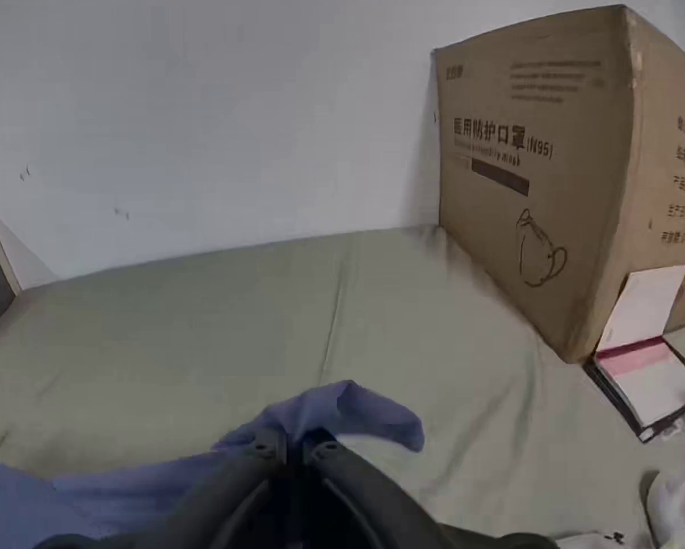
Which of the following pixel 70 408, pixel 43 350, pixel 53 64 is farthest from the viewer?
pixel 53 64

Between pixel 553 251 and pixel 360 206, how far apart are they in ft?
1.792

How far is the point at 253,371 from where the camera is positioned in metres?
0.440

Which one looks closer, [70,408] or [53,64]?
[70,408]

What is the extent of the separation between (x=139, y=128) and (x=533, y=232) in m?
0.942

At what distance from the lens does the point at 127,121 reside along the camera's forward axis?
67.6 cm

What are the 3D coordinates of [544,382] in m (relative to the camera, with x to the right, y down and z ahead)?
(0.293, 0.144, 0.389)

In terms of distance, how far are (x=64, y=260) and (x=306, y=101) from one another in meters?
0.919

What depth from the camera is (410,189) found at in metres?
0.893

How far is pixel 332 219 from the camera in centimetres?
90.1

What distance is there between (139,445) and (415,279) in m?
0.566

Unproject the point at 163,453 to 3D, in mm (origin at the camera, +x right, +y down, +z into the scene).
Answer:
(-213, 218, 309)

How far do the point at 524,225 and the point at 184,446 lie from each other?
63.4 centimetres

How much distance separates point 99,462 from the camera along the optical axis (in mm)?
280

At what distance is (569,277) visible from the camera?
1.383 feet

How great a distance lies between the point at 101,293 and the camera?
0.698m

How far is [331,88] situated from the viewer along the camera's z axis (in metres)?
0.741

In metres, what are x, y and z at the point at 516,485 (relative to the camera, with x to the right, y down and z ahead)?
(0.197, 0.216, 0.267)

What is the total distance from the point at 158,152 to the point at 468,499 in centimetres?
96.0

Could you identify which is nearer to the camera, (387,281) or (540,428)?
(540,428)

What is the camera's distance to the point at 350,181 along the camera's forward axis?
2.818 feet

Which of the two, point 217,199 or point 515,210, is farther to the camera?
point 217,199

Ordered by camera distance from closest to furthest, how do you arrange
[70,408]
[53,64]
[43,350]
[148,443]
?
[148,443] < [70,408] < [43,350] < [53,64]
